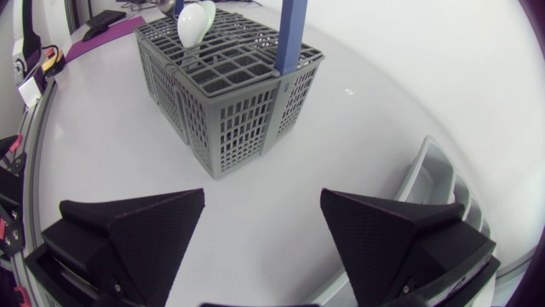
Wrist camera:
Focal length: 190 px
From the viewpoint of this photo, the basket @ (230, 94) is 13 cm away.
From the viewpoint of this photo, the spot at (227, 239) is 17 cm away.
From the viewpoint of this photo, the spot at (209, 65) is 14 cm away.
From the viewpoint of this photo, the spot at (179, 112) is 18 cm away.
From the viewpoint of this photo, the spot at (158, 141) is 23 cm away.
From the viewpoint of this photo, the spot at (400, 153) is 29 cm away.
